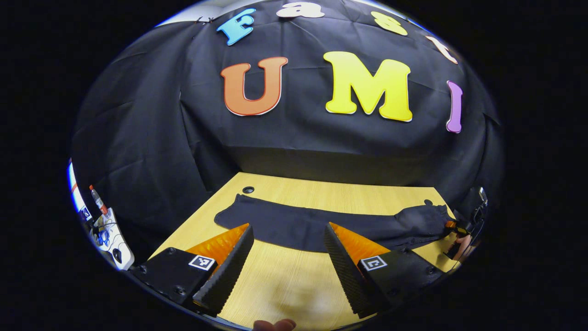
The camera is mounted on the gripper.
[request] Check whether the distance from the camera to the point at 190,212 is below 300mm. Reply YES or NO.
[reply] NO
[request] From the point at 190,212, how far is the wooden table seen at 298,198 in mm?
[reply] 716
[request] I'd like to know which is nearer the camera: the point at 385,98 or the point at 303,196.
[reply] point at 385,98
[request] Find the depth of the wooden table seen at 298,198. In mm, please.
[reply] 604
